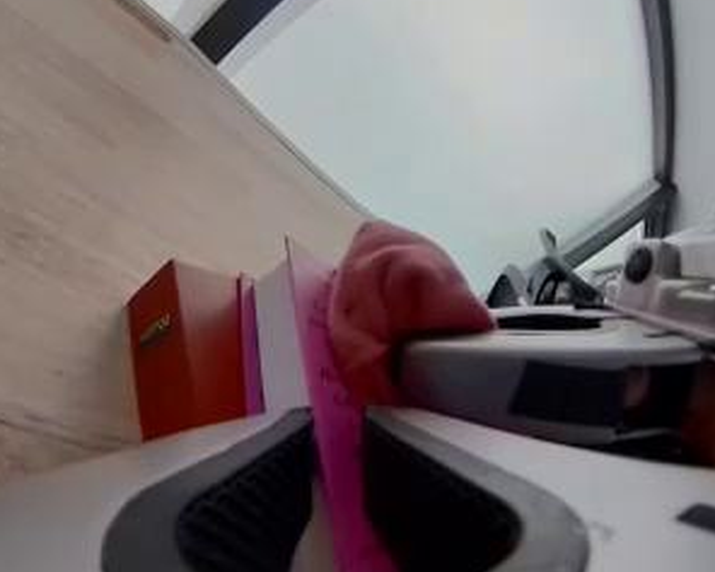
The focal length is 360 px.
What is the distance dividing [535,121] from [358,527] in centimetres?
123.0

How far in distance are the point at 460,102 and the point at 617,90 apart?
2.104 ft

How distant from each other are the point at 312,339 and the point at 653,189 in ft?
6.668

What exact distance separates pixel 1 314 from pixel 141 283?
64mm

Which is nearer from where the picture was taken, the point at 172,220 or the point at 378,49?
the point at 172,220

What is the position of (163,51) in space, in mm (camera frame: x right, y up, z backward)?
(-192, 228, -285)

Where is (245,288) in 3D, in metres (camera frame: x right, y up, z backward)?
(-0.047, -0.002, -0.148)

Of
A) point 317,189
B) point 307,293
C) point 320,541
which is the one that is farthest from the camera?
point 317,189

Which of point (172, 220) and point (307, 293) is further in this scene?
point (172, 220)

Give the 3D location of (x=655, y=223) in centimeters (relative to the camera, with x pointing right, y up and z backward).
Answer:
(162.9, 29.0, -167.6)

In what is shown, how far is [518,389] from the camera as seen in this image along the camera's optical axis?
12.0cm

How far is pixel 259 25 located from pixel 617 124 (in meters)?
1.283

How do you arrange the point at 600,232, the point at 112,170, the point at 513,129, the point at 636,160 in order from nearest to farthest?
the point at 112,170
the point at 513,129
the point at 636,160
the point at 600,232

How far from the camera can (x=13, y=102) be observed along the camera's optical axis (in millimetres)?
122

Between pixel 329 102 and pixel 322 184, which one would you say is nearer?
pixel 322 184

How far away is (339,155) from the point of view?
3.125ft

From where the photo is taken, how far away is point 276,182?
1.127ft

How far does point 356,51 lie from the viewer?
2.445 feet

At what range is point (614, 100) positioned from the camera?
1035 millimetres

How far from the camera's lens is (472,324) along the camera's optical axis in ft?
0.448

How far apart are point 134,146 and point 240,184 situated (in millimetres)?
99

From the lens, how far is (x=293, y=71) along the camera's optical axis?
0.746m

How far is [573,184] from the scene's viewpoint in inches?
51.25
